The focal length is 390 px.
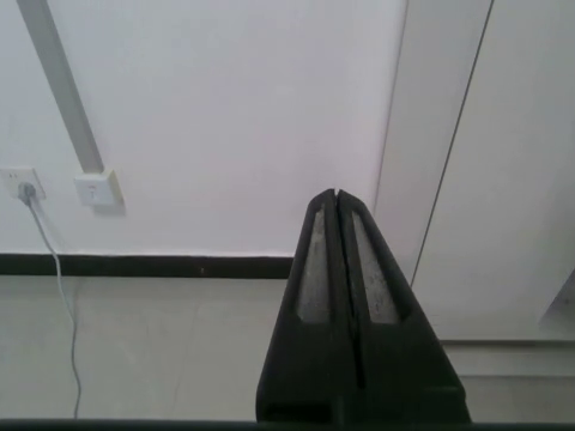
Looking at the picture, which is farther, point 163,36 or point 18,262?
point 18,262

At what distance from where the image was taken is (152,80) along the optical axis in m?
0.58

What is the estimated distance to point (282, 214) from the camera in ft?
2.35

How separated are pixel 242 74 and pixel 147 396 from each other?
0.54m

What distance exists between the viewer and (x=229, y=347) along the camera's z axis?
0.70 m

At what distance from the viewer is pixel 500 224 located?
45.2 centimetres

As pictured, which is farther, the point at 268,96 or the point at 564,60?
the point at 268,96

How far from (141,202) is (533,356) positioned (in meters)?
0.78

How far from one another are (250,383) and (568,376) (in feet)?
1.92

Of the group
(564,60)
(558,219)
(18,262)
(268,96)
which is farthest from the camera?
(18,262)

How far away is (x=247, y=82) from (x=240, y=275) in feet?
1.25

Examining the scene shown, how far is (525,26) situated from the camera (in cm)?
31.8

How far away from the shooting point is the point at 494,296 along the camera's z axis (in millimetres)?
541

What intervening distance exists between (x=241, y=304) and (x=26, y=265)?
426 mm

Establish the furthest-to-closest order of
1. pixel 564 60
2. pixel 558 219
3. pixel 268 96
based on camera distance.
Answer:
1. pixel 268 96
2. pixel 558 219
3. pixel 564 60

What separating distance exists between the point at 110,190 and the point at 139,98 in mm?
169

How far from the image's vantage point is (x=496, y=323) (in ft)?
1.93

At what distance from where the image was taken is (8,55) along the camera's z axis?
0.56 metres

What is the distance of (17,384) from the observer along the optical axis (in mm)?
652

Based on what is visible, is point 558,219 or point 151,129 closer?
point 558,219

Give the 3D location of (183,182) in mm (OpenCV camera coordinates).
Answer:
(-178, -56, 677)

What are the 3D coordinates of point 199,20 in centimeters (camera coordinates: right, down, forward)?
(-12.0, -26.6, 53.8)

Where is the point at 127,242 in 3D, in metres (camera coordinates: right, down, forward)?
(-0.305, 0.052, 0.751)
